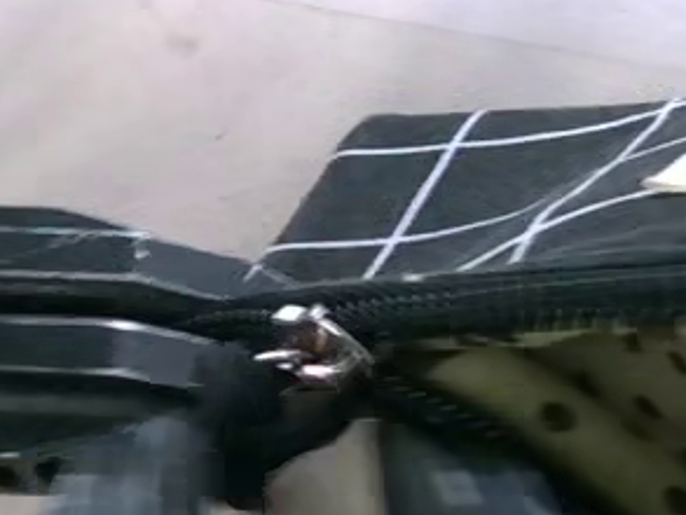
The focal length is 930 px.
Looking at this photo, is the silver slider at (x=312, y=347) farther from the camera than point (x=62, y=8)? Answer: no
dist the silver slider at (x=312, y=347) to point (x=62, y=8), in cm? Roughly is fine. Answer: roughly 22 centimeters
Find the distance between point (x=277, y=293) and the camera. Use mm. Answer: roughly 93 millimeters
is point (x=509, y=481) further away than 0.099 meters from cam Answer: no
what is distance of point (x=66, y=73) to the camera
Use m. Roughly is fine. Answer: roughly 0.26 meters
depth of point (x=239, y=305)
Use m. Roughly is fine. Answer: roughly 0.10 meters
